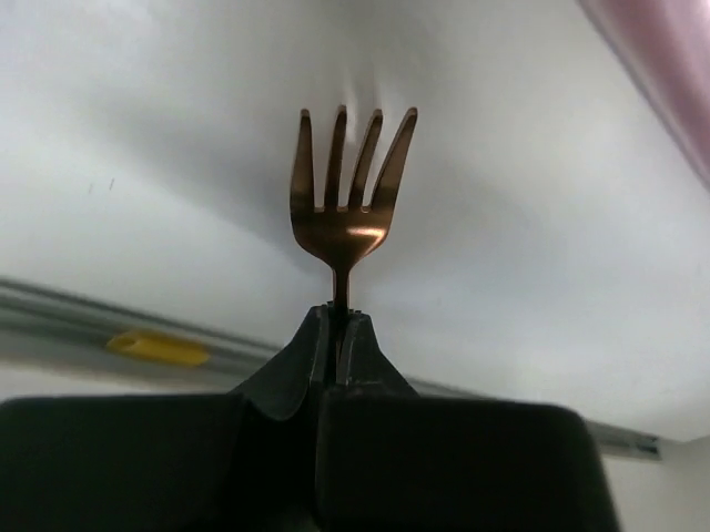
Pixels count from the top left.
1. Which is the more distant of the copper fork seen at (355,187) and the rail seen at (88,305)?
The rail, I'd say.
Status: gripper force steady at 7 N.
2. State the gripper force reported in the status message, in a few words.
7 N
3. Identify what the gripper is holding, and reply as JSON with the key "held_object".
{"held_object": "copper-colored fork"}
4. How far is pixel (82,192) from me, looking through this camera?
It's about 116 millimetres away.
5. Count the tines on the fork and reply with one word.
Four
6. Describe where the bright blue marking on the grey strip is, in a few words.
The marking is yellow, not blue; it's on the left.
